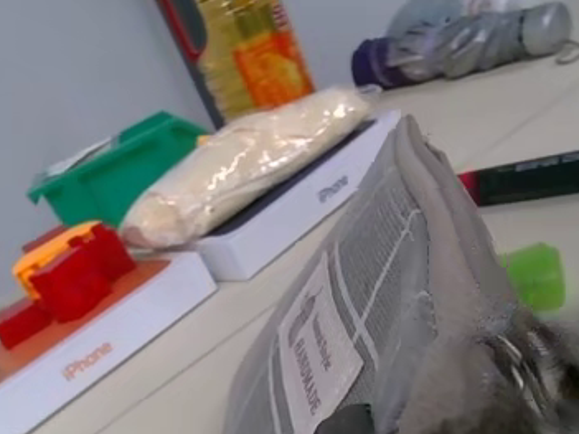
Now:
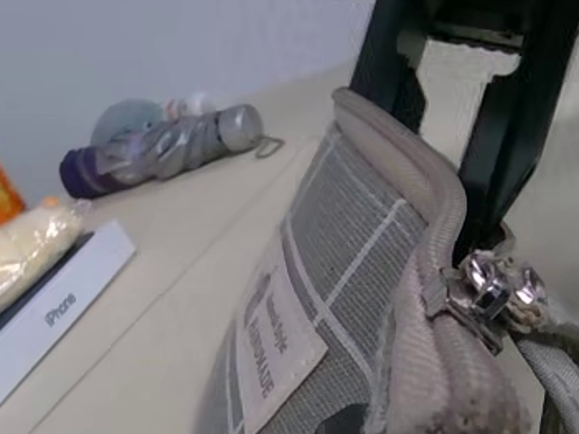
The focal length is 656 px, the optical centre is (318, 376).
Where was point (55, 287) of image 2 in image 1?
[332, 167]
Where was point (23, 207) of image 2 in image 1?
[313, 89]
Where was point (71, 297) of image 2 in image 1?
[344, 179]
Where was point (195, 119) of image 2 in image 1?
[499, 16]
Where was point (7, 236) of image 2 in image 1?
[299, 112]
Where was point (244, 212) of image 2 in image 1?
[533, 118]
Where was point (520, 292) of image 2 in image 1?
moved
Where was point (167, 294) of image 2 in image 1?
hidden
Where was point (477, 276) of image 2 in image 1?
moved
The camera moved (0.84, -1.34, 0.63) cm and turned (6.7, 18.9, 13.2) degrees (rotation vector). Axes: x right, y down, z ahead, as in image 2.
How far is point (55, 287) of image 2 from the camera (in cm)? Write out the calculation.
In image 1: (332, 167)
Lens distortion: small
With the camera's turn undone = (332, 167) rotated by (-6.7, -18.9, -13.2) degrees = (72, 267)
Parallax in y = 267 − 287 = -20 px
Pixels from centre = 267 − 376 = -109 px
Depth = (focal length × move down − pixels from centre × move ahead) ÷ parallax = (656 × (-1.34) − (-109) × 0.63) ÷ (-20) = (-879.04 − (-68.67)) ÷ (-20) = -810.37 ÷ (-20) = 40.5 cm
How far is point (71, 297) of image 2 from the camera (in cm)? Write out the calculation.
In image 1: (344, 179)
Lens distortion: small
With the camera's turn undone = (344, 179) rotated by (-6.7, -18.9, -13.2) degrees = (87, 277)
Parallax in y = 277 − 297 = -20 px
Pixels from centre = 277 − 376 = -99 px
Depth = (focal length × move down − pixels from centre × move ahead) ÷ parallax = (656 × (-1.34) − (-99) × 0.63) ÷ (-20) = (-879.04 − (-62.37)) ÷ (-20) = -816.67 ÷ (-20) = 40.8 cm
